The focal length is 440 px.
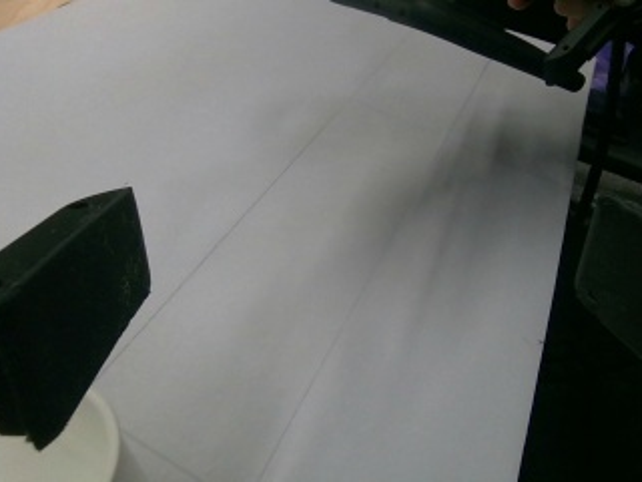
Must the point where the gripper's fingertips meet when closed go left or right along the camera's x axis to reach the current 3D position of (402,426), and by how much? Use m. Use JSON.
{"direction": "right", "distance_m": 0.033}

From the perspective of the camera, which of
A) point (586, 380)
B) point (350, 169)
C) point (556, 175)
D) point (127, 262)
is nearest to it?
point (127, 262)

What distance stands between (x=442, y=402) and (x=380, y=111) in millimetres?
253

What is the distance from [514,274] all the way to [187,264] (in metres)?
0.209

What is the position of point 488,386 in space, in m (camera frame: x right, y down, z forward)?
(0.091, 0.079, 0.234)

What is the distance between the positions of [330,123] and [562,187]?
197 mm

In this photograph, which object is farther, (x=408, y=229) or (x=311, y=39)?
(x=311, y=39)

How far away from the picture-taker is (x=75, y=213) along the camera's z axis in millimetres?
77

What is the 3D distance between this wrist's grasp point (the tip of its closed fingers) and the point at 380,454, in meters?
0.147

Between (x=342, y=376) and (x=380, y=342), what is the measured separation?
0.030 m

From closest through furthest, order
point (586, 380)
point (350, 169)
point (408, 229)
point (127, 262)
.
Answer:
point (127, 262) → point (586, 380) → point (408, 229) → point (350, 169)

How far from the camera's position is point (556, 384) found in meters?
0.240

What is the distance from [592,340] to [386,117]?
9.18 inches

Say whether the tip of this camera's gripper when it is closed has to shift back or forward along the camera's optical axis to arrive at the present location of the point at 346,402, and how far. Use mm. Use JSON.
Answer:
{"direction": "forward", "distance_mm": 113}

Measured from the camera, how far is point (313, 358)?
0.233m

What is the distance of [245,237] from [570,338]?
0.209 metres

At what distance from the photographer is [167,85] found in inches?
14.60

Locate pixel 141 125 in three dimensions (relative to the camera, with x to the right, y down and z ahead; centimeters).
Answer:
(-13.7, -8.8, 33.6)

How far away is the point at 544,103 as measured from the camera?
42.2 centimetres

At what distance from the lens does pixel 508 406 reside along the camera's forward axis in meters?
0.228

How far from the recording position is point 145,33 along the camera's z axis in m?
0.419

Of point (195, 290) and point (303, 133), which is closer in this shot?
point (195, 290)

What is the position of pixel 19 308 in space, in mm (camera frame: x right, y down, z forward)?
(-40, 9, 58)

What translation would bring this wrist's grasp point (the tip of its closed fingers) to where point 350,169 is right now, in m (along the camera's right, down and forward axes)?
(0.014, -0.049, 0.222)

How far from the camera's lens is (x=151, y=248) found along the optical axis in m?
0.266

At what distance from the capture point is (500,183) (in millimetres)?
339
